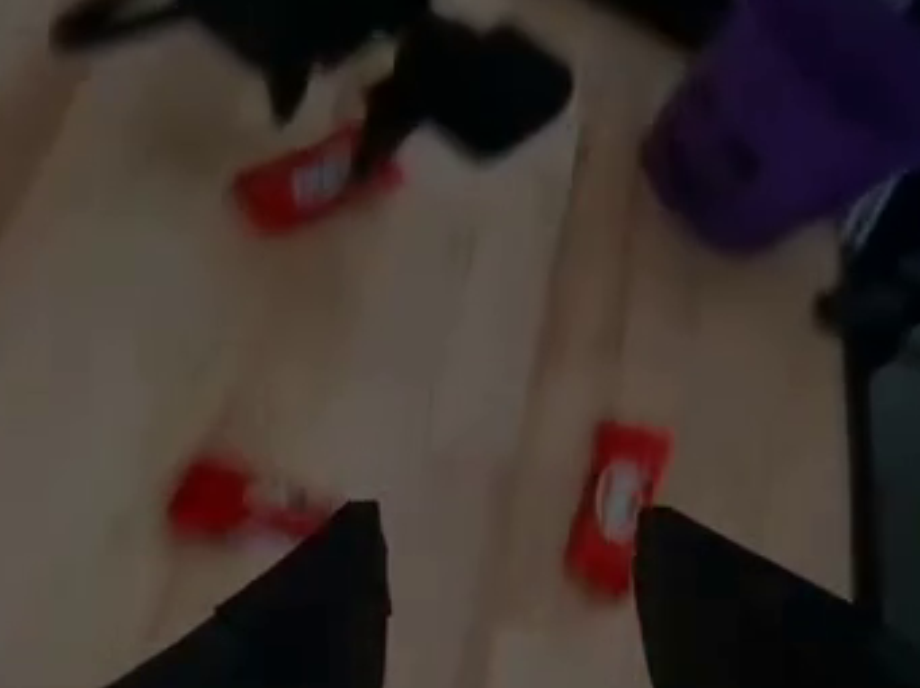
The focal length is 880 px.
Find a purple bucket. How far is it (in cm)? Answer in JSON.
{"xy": [810, 109], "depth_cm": 43.2}
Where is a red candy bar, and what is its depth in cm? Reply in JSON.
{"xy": [632, 449], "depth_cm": 43.1}
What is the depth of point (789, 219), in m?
0.500
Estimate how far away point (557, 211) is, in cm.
49.6
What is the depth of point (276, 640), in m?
0.070
